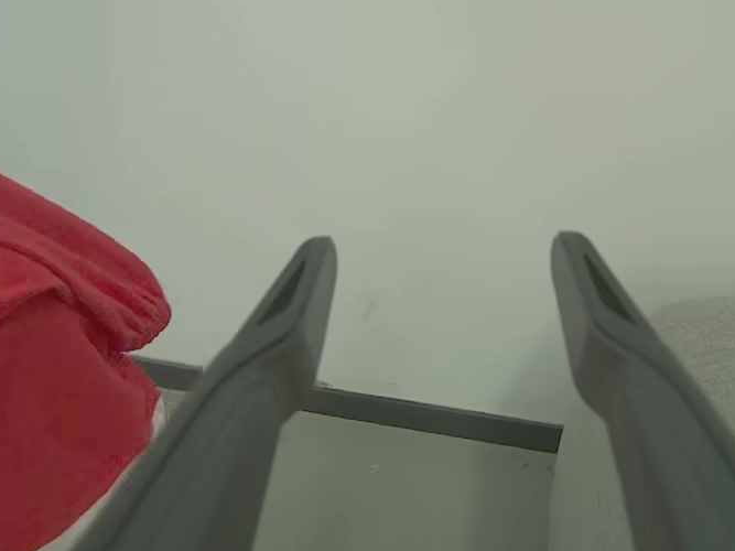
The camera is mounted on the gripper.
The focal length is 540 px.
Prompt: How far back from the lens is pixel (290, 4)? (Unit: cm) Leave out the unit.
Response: 41.8

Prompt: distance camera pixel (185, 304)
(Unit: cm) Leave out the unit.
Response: 65.1

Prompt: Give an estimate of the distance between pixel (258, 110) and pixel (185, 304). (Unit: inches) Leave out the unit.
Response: 10.6

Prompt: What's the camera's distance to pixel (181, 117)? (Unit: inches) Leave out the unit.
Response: 20.0

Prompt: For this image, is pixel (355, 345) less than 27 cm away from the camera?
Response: no

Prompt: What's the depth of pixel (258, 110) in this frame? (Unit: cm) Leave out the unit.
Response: 48.1

